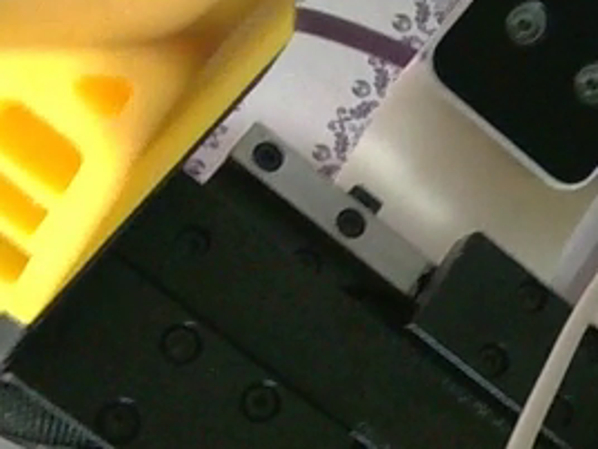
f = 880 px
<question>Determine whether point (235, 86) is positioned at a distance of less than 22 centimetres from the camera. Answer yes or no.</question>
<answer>Yes</answer>
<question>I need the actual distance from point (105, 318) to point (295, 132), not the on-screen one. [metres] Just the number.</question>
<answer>0.561</answer>
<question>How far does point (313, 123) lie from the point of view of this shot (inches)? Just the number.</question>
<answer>27.4</answer>
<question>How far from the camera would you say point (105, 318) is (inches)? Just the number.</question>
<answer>5.6</answer>
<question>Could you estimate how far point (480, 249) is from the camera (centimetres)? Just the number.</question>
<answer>16.1</answer>
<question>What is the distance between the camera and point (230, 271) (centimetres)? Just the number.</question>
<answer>15.3</answer>
